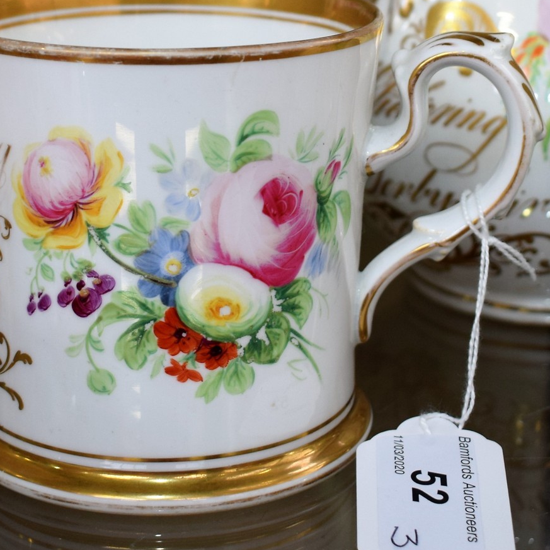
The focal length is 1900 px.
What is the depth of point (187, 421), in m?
0.421
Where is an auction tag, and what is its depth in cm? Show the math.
Pixel: (433, 496)
Endpoints: (356, 470), (511, 522)
Apparent span = √((511 − 356)² + (522 − 470)²) = 163 px
Real span ≈ 3.6 cm
Depth = focal length × real span / apparent span = 1900 × 3.6 / 163 = 42.0 cm
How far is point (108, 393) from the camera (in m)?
0.420
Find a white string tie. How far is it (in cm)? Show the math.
Pixel: (482, 288)
Endpoints: (457, 428), (475, 191)
Apparent span = √((475 − 457)² + (428 − 191)²) = 238 px
Real span ≈ 5.6 cm
Depth = focal length × real span / apparent span = 1900 × 5.6 / 238 = 44.7 cm
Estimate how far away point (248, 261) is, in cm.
41.7
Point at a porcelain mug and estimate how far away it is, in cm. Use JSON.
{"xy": [184, 227], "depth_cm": 41.0}
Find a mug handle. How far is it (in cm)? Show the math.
Pixel: (411, 133)
Endpoints: (361, 342), (494, 34)
Apparent span = √((494 − 361)² + (342 − 34)²) = 335 px
Real span ≈ 7.8 cm
Depth = focal length × real span / apparent span = 1900 × 7.8 / 335 = 44.2 cm
